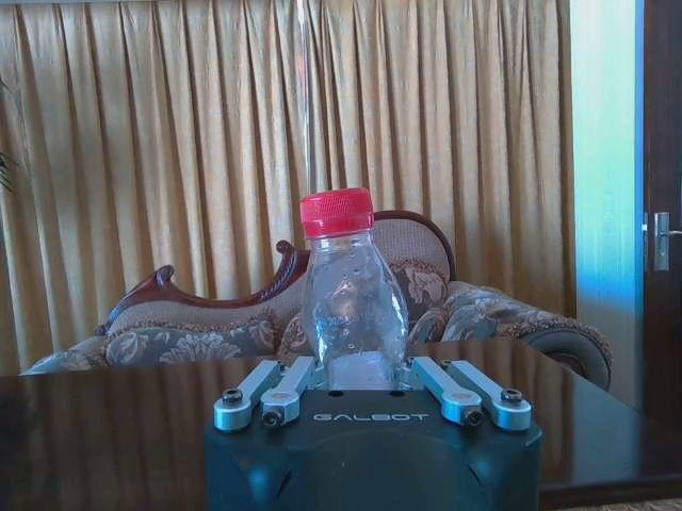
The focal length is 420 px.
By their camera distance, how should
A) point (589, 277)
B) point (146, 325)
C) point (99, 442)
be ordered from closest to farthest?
1. point (99, 442)
2. point (146, 325)
3. point (589, 277)

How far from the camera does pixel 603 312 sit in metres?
2.026

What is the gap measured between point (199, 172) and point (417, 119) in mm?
1339

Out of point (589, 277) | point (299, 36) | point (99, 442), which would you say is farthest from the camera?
point (299, 36)

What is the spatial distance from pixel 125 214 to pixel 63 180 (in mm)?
389

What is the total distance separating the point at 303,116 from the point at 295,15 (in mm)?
578

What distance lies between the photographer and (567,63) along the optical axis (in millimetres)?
2520

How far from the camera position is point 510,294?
2.571 meters

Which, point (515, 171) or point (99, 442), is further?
point (515, 171)

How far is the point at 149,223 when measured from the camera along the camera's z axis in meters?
2.463

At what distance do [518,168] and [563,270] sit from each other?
705mm

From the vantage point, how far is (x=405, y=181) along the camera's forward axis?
2.560 m

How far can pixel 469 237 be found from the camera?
2600 mm

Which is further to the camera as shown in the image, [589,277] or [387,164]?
[387,164]

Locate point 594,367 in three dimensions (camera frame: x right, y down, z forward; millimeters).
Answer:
(731, 312, 1175)

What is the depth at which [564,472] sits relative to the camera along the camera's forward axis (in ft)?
1.355

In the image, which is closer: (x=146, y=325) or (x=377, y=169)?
(x=146, y=325)

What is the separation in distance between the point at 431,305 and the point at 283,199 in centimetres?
115.3

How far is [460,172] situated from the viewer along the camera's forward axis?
2.565 metres

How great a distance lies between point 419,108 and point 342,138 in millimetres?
506

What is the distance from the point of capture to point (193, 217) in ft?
8.051

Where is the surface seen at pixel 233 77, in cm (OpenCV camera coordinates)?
(-59.7, -105.3, 240.7)

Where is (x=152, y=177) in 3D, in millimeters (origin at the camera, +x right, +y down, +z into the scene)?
(-1076, -475, 2426)
